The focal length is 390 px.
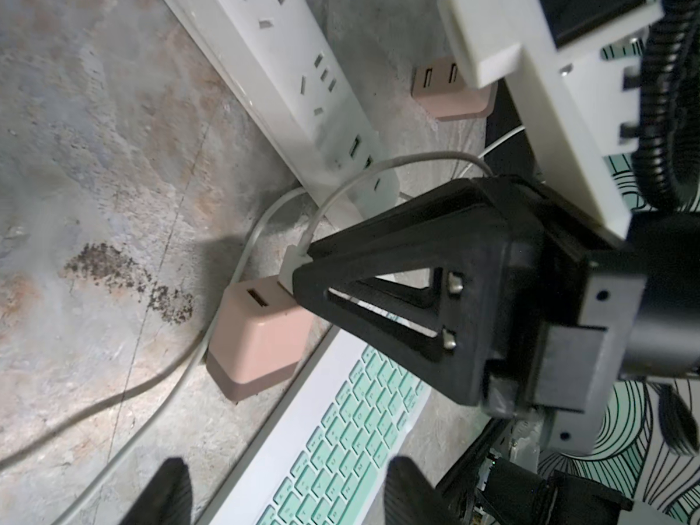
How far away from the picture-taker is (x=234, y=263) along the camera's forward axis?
18.3 cm

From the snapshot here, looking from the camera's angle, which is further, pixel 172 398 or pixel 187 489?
pixel 172 398

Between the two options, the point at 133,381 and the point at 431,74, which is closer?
the point at 133,381

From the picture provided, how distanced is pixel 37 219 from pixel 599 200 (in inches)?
7.30

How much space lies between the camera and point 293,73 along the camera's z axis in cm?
16.0

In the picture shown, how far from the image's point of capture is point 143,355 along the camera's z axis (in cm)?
15.2

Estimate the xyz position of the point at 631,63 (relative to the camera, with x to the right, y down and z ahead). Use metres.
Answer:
(0.085, -0.058, 0.137)

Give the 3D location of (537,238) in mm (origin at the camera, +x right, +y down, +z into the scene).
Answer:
(59, -8, 141)

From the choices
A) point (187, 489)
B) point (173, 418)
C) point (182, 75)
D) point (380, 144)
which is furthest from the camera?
point (380, 144)

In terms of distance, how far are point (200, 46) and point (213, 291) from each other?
98mm

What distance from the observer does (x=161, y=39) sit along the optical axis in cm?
14.0

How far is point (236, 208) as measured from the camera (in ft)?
0.587

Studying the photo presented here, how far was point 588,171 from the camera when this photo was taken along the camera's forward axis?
0.140 m

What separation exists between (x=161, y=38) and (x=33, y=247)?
3.41 inches

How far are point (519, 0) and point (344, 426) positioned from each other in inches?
9.32

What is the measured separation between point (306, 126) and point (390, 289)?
3.11 inches

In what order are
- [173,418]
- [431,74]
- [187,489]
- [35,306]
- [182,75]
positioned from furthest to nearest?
1. [431,74]
2. [173,418]
3. [182,75]
4. [35,306]
5. [187,489]

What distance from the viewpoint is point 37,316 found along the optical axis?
0.391ft

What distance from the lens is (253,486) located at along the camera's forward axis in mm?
211

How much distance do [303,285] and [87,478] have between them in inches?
4.41

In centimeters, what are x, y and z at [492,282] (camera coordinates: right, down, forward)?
(4.7, 0.6, 14.4)

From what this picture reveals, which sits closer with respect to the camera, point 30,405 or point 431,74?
point 30,405

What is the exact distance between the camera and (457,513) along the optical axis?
1.521ft
